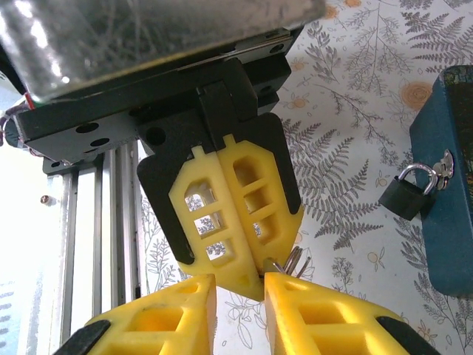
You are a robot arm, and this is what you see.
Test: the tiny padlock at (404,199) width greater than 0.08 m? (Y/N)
N

